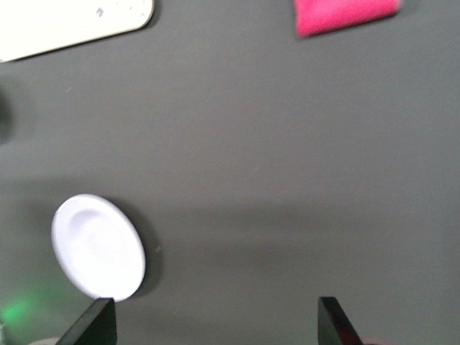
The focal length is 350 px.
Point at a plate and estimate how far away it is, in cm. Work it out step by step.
Pixel: (96, 241)
Endpoints: (70, 197), (125, 298)
Apparent size = √((125 − 70)² + (298 − 197)²) = 115 px
Physical size ≈ 21.7 cm
Depth = focal length × physical size ÷ apparent size = 350 × 21.7 ÷ 115 = 66.0 cm
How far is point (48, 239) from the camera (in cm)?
76.1
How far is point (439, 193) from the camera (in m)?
0.442
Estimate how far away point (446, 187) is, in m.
0.438
